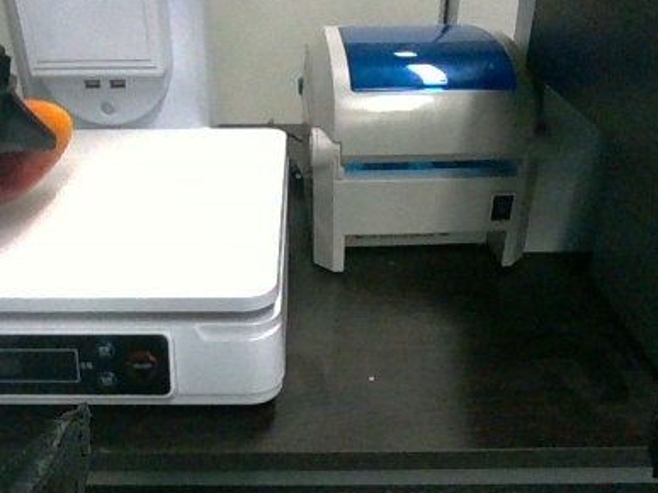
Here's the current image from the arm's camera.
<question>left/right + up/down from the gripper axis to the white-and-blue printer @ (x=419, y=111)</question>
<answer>Right 7.3 centimetres, down 7.8 centimetres</answer>
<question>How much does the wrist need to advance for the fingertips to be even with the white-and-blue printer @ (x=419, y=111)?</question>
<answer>42.2 centimetres</answer>
